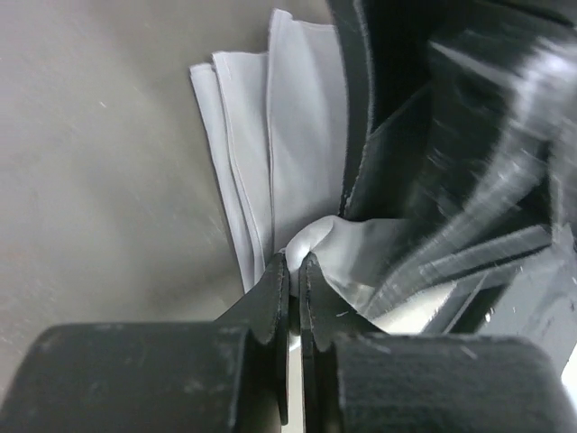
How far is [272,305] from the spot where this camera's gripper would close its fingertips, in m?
0.06

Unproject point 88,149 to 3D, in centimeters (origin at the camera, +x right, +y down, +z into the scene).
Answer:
(-6.9, -2.3, 11.8)

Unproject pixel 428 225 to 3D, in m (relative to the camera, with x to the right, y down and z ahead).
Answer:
(0.041, 0.003, 0.107)

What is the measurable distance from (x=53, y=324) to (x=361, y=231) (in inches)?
4.64

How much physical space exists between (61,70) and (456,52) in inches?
4.60

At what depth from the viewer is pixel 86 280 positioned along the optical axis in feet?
0.39

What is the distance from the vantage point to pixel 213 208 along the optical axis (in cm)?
14.1

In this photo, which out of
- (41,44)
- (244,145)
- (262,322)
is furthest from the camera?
(244,145)

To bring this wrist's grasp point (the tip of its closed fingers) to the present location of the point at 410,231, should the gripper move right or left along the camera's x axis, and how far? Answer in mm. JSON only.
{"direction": "right", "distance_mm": 38}

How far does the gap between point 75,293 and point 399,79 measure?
0.12 metres

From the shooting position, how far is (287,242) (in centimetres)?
15.2

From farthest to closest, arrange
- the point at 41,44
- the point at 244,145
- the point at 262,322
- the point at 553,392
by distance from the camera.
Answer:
the point at 244,145, the point at 41,44, the point at 262,322, the point at 553,392

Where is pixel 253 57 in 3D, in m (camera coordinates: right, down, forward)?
(-0.016, -0.065, 0.143)

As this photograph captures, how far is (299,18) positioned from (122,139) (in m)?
0.10

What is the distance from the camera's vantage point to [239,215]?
145 millimetres

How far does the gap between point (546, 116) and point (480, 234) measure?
54 mm

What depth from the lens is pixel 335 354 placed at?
34mm

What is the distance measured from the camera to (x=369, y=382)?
0.101 feet

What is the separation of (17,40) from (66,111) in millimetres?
23

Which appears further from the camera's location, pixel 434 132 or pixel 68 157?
pixel 68 157

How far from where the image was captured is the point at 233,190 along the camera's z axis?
0.471 feet

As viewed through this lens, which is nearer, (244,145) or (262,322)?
(262,322)

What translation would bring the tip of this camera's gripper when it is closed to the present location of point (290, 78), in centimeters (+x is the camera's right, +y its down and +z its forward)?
(-0.2, -7.8, 0.0)

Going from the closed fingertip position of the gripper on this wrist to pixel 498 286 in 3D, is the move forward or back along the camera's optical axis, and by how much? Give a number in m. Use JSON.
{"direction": "forward", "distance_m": 0.105}

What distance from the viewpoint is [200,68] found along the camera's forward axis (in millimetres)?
134

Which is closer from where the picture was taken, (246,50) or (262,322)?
(262,322)

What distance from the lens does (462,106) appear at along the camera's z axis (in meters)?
0.07
